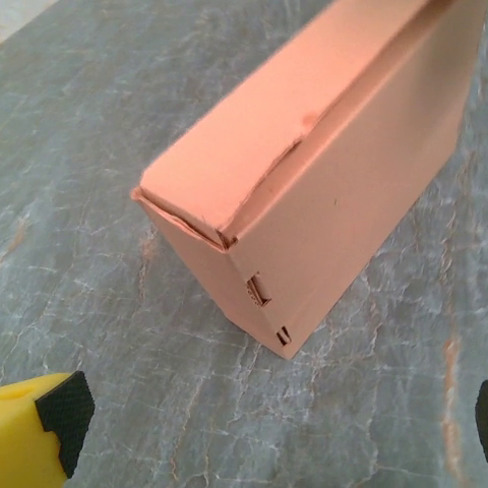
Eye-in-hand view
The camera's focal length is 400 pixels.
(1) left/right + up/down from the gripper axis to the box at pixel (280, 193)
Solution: 0.1 centimetres to the left, 3.8 centimetres up
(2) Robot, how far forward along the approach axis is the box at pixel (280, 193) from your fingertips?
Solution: 3.2 centimetres
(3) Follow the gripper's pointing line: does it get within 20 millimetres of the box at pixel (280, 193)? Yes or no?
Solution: No
